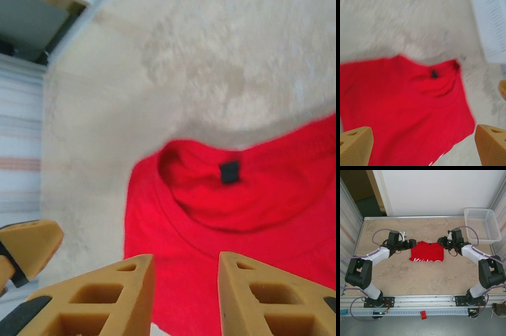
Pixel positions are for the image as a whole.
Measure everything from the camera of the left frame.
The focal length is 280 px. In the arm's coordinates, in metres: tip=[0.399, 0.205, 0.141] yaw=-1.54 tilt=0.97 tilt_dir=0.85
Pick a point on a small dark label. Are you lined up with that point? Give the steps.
Small dark label: at (230, 171)
Where the gripper would land if lowered vertically: (311, 239)
Gap right in the image ≈ -0.056 m
Gap up in the image ≈ 0.045 m
Image right, in the arm's axes = (cos(yaw), sin(yaw)) = (cos(-1.54), sin(-1.54)) = (0.031, -1.000)
Image up, in the arm's axes = (-sin(yaw), cos(yaw)) = (1.000, 0.031)
Move = gap right * image right + gap up * image up = -0.056 * (0.031, -1.000) + 0.045 * (1.000, 0.031) = (0.043, 0.057) m
Goal = tip + move = (0.399, 0.205) + (0.043, 0.057) = (0.442, 0.262) m
Length of the move = sqrt(0.043^2 + 0.057^2) = 0.071 m
Lined up (within 0.02 m)? 0.071 >= 0.02, so no
